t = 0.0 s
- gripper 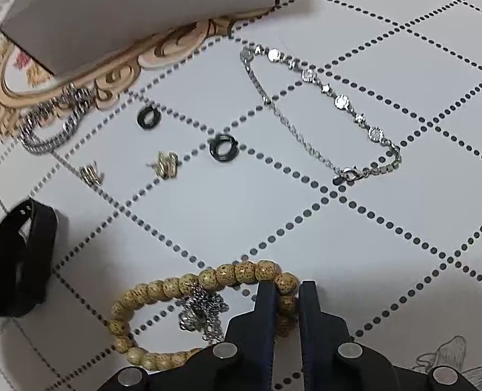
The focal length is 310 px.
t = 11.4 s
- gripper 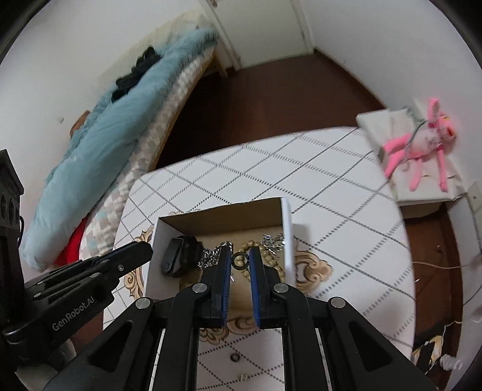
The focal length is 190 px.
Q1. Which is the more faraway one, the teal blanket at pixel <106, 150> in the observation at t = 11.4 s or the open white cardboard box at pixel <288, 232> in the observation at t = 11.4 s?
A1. the teal blanket

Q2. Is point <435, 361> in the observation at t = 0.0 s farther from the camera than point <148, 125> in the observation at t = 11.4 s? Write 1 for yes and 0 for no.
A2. 0

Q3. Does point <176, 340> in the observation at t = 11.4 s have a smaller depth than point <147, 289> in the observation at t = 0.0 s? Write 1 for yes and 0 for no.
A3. 1

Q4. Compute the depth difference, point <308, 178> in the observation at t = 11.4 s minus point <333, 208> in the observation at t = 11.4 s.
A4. 3.5 centimeters

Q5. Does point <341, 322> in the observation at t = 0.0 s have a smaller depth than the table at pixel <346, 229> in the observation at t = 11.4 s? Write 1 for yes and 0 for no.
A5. 1

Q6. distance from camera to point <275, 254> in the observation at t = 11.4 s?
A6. 22.7 centimeters

